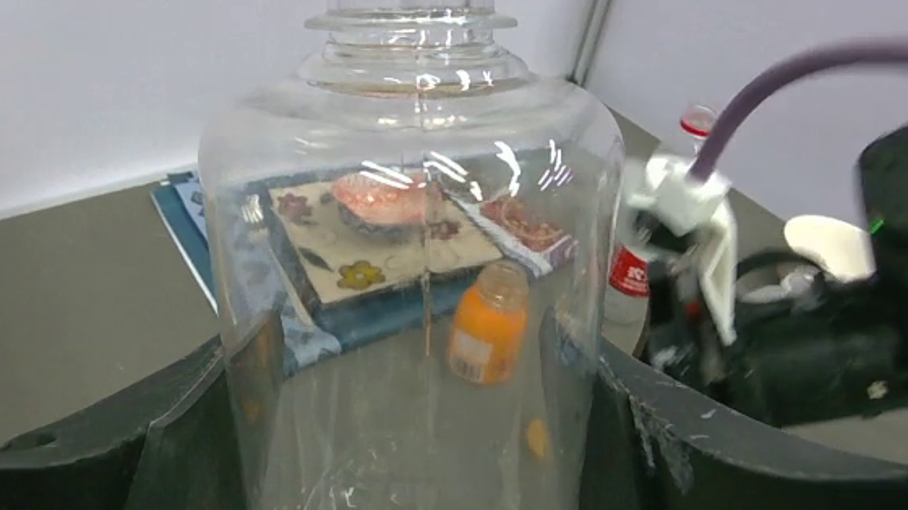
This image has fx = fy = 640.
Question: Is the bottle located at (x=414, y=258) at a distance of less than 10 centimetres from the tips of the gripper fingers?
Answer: Yes.

